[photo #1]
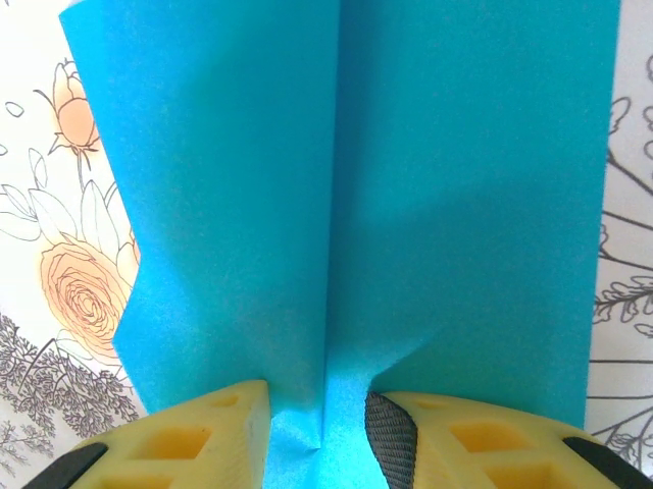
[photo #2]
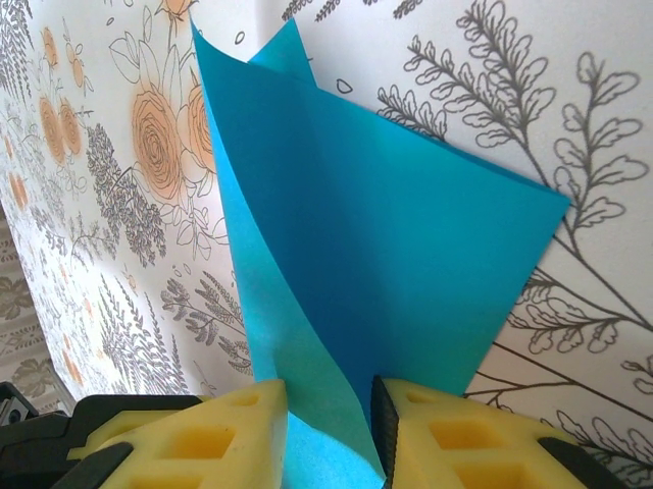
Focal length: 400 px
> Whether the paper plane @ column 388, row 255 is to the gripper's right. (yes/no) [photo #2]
yes
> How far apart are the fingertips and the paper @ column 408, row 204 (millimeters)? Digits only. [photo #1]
52
